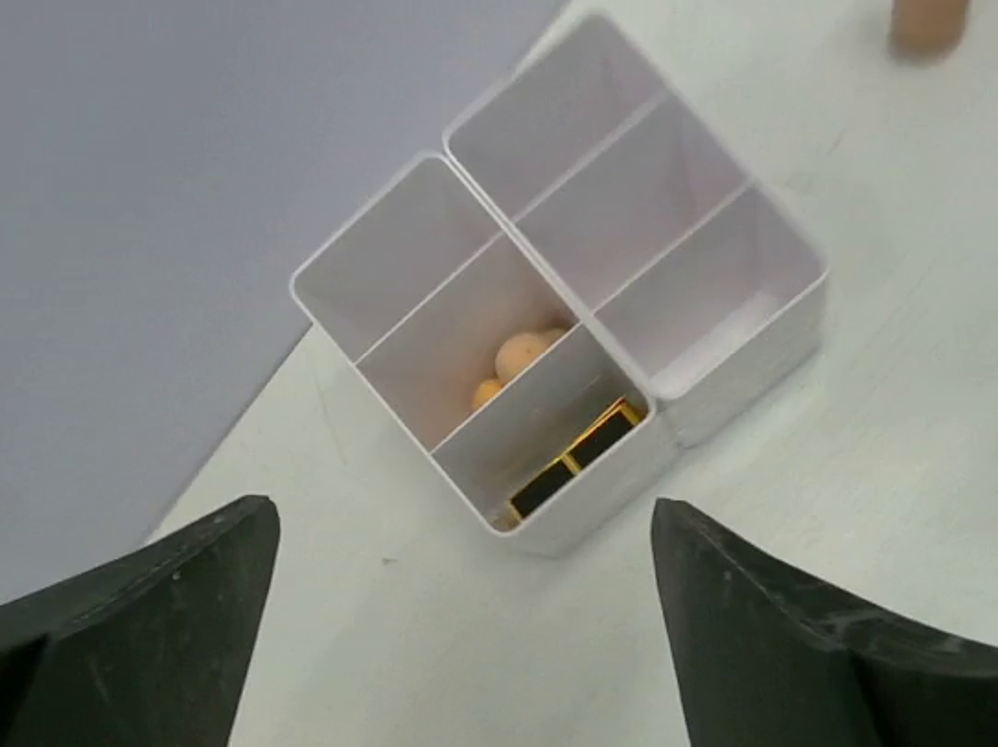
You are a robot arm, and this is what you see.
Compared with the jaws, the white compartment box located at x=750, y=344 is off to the right.
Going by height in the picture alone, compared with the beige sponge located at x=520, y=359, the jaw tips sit lower.
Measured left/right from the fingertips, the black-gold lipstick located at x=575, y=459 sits 4.8 cm right.
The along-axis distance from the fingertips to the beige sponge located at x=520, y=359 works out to 17.4 cm.
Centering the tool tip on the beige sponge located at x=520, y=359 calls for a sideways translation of 2.0 cm right.
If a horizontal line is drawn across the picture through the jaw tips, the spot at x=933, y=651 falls below it.
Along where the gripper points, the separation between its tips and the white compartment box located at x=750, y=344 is 14.8 cm.
